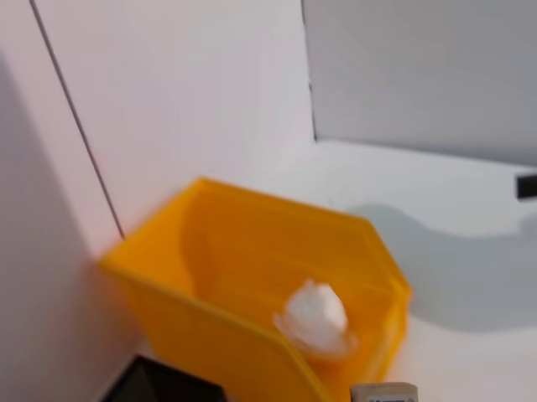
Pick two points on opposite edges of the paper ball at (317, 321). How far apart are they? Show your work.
Physical size ≈ 6.5 cm
Edge pixels: (291, 295), (348, 351)
Size in the image = √((348 - 291)² + (351 - 295)²) = 80 px
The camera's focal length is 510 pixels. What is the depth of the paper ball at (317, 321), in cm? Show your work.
Distance from the camera = focal length · physical size / size in the image = 510 · 6.5 / 80 = 41.4 cm
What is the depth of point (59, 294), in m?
0.413
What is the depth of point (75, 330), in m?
0.433
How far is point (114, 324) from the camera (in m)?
0.471
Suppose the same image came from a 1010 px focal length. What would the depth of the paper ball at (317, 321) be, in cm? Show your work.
Distance from the camera = focal length · physical size / size in the image = 1010 · 6.5 / 80 = 82.1 cm
